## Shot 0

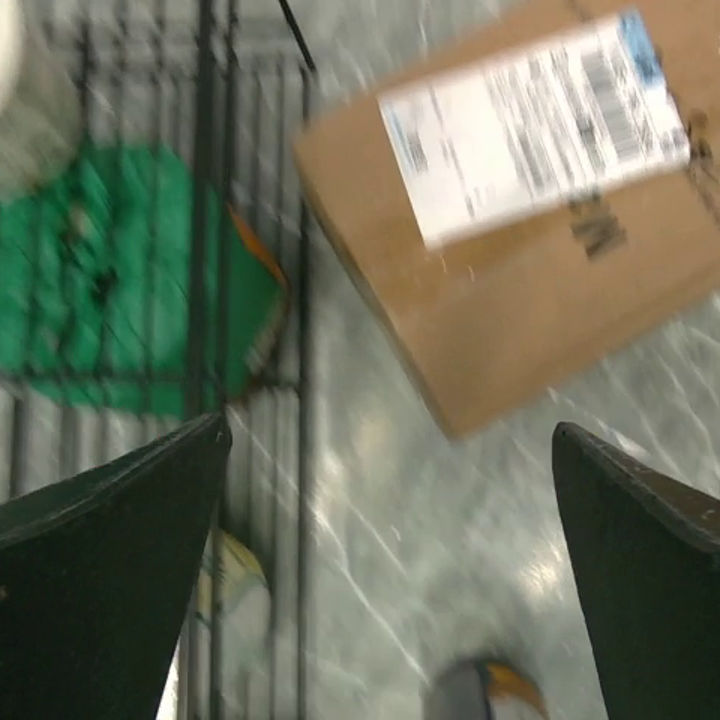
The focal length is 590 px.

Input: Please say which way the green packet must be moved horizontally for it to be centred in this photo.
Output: right
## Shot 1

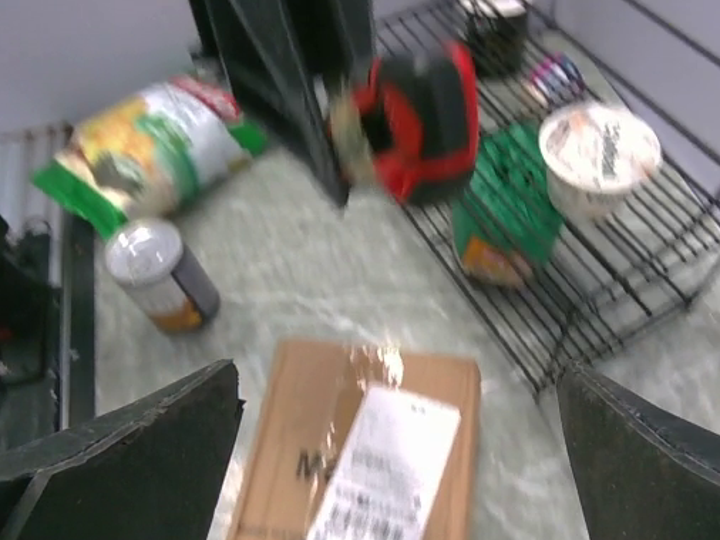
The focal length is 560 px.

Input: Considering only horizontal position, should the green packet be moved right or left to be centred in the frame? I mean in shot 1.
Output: left
